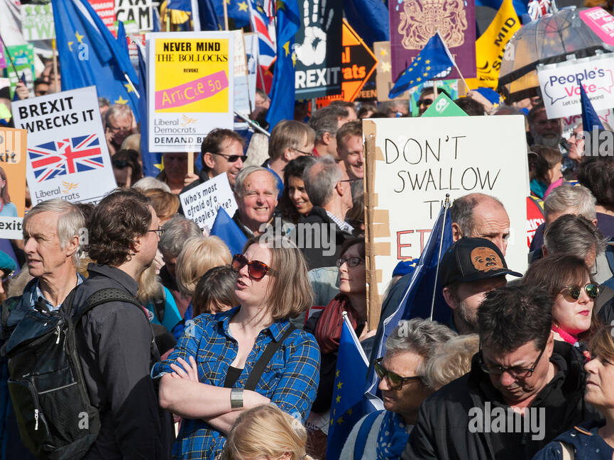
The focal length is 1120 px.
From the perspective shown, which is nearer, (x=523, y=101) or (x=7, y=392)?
(x=7, y=392)

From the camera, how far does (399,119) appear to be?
19.9 feet

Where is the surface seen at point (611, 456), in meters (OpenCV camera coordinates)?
(0.86, 0.64, 3.15)

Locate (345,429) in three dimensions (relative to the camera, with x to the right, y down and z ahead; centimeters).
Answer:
(16, 82, 456)

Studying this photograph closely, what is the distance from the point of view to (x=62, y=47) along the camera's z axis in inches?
449

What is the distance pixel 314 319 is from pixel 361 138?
9.62 feet

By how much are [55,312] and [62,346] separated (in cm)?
21

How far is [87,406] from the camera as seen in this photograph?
14.6 ft

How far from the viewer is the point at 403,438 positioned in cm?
376

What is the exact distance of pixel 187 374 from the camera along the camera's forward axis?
438 centimetres

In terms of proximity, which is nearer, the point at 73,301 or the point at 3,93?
the point at 73,301

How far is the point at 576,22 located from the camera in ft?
35.0

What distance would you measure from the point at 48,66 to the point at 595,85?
10362mm

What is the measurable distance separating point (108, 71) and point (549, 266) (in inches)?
333

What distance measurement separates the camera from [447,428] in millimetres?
3454

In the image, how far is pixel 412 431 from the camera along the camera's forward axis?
3.54m

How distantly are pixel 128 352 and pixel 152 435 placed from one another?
351mm

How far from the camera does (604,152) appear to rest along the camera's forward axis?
335 inches

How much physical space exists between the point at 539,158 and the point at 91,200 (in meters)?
3.36

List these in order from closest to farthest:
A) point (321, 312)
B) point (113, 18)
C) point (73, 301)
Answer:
point (73, 301) < point (321, 312) < point (113, 18)

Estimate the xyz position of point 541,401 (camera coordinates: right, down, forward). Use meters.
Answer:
(0.73, 0.54, 3.48)

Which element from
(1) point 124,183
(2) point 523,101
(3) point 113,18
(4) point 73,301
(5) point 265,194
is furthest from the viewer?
(3) point 113,18
